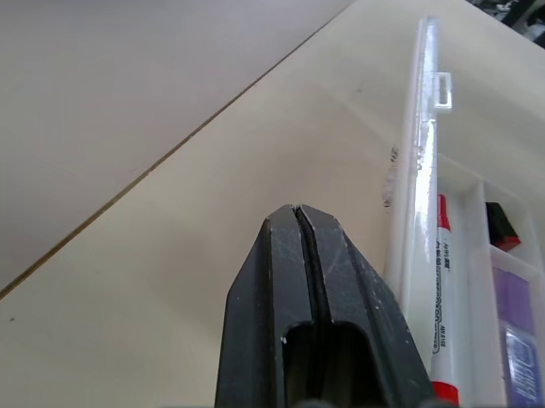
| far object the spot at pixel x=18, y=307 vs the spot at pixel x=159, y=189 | The spot at pixel x=159, y=189 |
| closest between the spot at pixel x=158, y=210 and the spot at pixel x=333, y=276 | The spot at pixel x=333, y=276 |
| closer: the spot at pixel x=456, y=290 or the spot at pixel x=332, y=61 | The spot at pixel x=456, y=290 |
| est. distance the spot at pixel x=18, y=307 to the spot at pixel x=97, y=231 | 1.5 in |
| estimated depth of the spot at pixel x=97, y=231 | 6.1 in |
